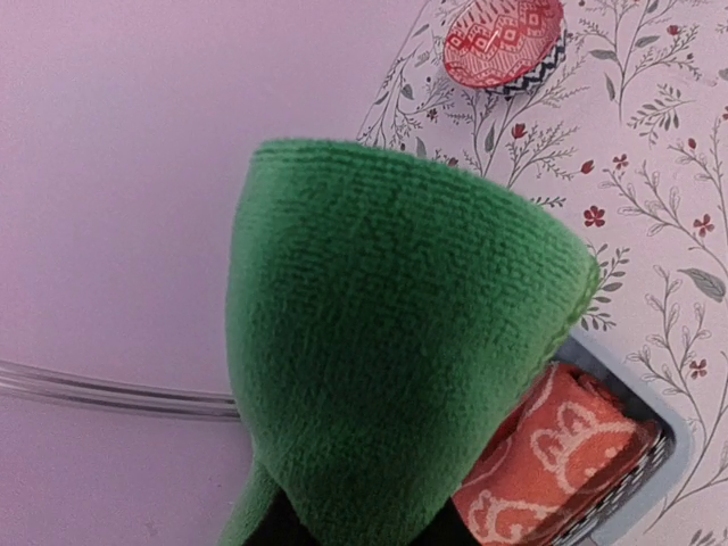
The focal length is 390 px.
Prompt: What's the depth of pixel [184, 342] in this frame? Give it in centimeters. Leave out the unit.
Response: 48.0

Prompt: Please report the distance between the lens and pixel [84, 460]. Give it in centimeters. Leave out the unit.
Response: 33.6

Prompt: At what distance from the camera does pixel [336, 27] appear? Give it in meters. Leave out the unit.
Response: 0.402

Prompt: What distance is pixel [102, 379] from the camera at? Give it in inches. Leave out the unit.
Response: 17.0

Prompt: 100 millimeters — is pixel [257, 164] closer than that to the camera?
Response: Yes

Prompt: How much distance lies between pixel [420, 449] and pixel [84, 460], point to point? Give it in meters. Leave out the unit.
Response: 0.477

